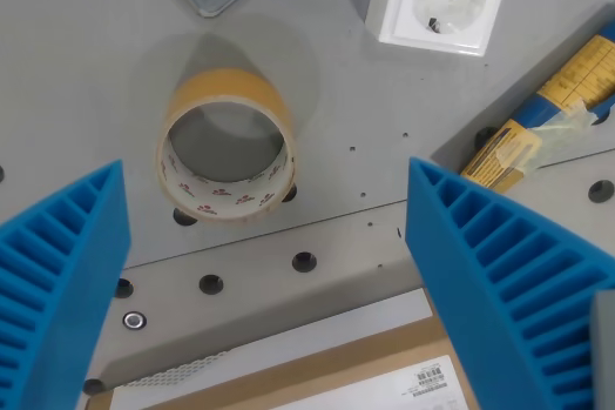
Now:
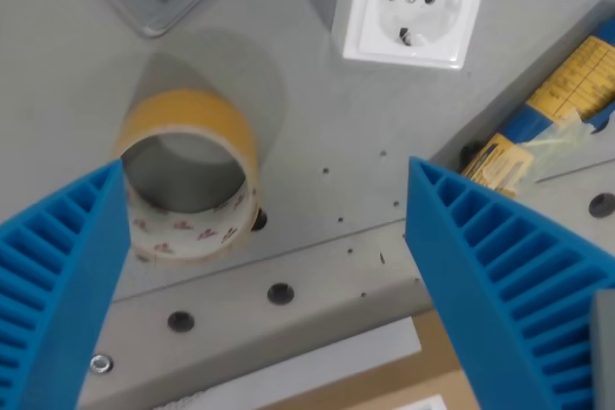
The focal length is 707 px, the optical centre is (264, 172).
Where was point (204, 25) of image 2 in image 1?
[252, 10]
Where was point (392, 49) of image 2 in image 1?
[423, 36]
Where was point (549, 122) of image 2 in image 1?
[558, 110]
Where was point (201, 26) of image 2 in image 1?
[249, 11]
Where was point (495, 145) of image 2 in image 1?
[508, 129]
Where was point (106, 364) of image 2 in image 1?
[139, 322]
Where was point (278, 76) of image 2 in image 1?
[315, 60]
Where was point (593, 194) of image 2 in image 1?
[592, 181]
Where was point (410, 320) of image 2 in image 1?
[421, 290]
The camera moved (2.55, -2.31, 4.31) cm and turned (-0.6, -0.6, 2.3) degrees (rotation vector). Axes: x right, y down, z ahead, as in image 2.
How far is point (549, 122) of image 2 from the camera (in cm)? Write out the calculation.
Same point in image 1: (558, 110)
Lens distortion: small
With the camera's turn undone = (558, 110) rotated by (0.6, 0.6, -2.3) degrees = (564, 90)
Disparity in y = 90 - 122 = -32 px
Pixels from centre = 90 - 172 = -82 px
Depth = (focal length * move down - pixels from centre * move ahead) / disparity = (707 * (-2.31) - (-82) * 4.31) / (-32) = (-1633.17 - (-353.42)) / (-32) = -1279.75 / (-32) = 40.0 cm
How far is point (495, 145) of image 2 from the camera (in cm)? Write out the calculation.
Same point in image 1: (508, 129)
Lens distortion: small
With the camera's turn undone = (508, 129) rotated by (0.6, 0.6, -2.3) degrees = (514, 111)
Disparity in y = 111 - 145 = -34 px
Pixels from centre = 111 - 172 = -61 px
Depth = (focal length * move down - pixels from centre * move ahead) / disparity = (707 * (-2.31) - (-61) * 4.31) / (-34) = (-1633.17 - (-262.91)) / (-34) = -1370.26 / (-34) = 40.3 cm
